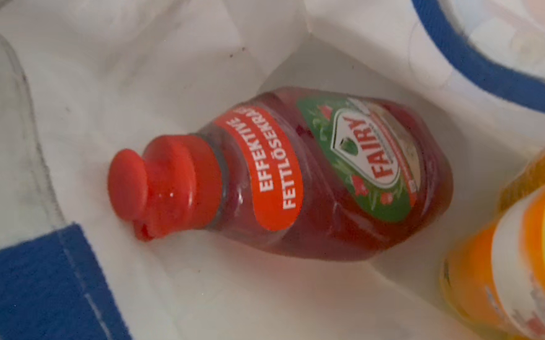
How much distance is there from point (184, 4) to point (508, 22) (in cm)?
16.2

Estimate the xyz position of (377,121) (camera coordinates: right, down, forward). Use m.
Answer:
(0.057, -0.024, 0.216)

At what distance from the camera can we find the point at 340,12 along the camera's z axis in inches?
10.40

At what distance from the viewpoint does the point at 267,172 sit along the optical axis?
171 mm

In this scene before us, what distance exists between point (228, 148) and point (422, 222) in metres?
0.120

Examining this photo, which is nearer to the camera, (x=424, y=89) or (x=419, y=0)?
(x=419, y=0)

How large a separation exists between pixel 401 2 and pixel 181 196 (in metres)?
0.161

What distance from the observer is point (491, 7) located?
8.12 inches

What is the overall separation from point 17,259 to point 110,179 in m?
0.052

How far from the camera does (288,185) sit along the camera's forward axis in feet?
0.575

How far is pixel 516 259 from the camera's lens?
0.116 metres

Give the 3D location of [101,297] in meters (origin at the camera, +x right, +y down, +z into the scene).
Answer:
(-0.042, 0.030, 0.110)

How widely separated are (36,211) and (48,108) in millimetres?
43

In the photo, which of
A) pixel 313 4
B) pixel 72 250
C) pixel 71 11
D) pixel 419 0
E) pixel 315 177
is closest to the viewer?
pixel 72 250

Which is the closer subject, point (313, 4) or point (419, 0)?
point (419, 0)

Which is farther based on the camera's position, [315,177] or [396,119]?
[396,119]

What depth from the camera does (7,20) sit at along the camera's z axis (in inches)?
4.93

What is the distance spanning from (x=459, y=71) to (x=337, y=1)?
8.5 centimetres

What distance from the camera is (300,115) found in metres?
0.193

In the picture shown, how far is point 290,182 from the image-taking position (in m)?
0.176

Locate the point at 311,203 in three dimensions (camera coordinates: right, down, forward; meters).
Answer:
(0.018, 0.014, 0.181)

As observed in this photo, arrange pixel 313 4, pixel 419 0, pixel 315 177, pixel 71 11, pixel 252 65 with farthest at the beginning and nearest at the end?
pixel 313 4 → pixel 252 65 → pixel 419 0 → pixel 315 177 → pixel 71 11

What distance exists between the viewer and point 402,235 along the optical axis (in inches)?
8.46
